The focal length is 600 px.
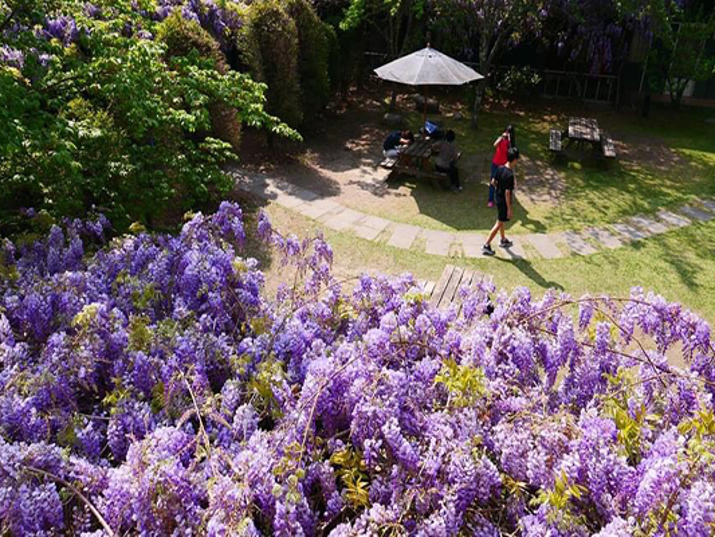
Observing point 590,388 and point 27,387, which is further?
point 590,388

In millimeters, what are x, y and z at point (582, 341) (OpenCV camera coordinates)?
(1167, 379, 3139)

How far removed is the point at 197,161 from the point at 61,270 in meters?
5.37

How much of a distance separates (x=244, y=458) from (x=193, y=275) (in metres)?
1.39

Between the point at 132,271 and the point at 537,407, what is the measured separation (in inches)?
94.4

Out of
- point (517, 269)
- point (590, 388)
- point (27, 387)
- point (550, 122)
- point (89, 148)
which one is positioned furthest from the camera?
point (550, 122)

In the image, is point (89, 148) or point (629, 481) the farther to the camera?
point (89, 148)

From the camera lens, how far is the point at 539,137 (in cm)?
1508

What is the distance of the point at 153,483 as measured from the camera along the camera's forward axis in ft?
6.63

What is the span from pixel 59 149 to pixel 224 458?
3.61 metres

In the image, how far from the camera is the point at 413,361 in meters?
2.88

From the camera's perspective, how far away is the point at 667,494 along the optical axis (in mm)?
2003

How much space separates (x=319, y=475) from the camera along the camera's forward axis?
7.40 ft

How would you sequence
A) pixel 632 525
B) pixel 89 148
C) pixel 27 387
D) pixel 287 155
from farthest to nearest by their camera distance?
pixel 287 155 > pixel 89 148 > pixel 27 387 > pixel 632 525

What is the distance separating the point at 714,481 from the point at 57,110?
6.28 meters

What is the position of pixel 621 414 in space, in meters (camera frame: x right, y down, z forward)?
(1.05, 0.58, 2.42)

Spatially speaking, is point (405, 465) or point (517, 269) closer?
point (405, 465)

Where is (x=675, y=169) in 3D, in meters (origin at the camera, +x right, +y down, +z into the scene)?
(6.91, -2.14, 13.21)

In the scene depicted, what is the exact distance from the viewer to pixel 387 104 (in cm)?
1728

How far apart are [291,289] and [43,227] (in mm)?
2104

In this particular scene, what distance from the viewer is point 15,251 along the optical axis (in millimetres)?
3992

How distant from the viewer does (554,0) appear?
50.9ft

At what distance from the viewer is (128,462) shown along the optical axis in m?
2.16
